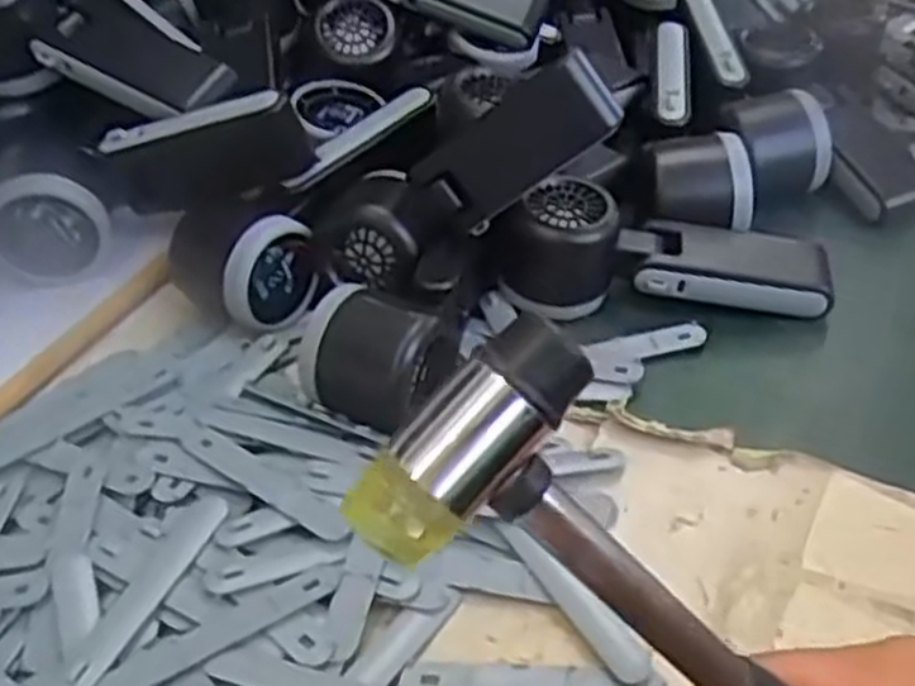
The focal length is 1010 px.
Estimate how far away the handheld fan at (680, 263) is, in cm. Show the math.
Edges: (495, 248), (823, 248)
Real span ≈ 16.8 cm
Apparent span = 823 − 495 = 328 px
Depth = focal length × real span / apparent span = 1010 × 16.8 / 328 = 51.7 cm
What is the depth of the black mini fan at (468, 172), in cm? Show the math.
Edges: (333, 270), (602, 79)
Real span ≈ 16.1 cm
Apparent span = √((602 − 333)² + (270 − 79)²) = 330 px
Depth = focal length × real span / apparent span = 1010 × 16.1 / 330 = 49.3 cm
